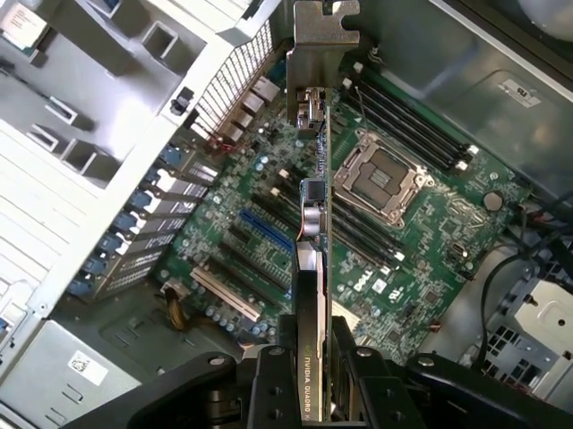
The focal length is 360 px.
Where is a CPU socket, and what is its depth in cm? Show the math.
Location: (379, 179)
Endpoints: (346, 159), (413, 196)
Size in pixels = √((413 - 346)² + (196 - 159)²) = 77 px
Real size ≈ 8.2 cm
Distance from the camera = focal length × real size / size in pixels = 360 × 8.2 / 77 = 38.3 cm
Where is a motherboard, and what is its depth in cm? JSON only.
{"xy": [424, 201], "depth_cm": 37.8}
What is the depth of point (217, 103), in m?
0.300
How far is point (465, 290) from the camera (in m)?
0.388
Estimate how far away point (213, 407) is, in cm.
10.4
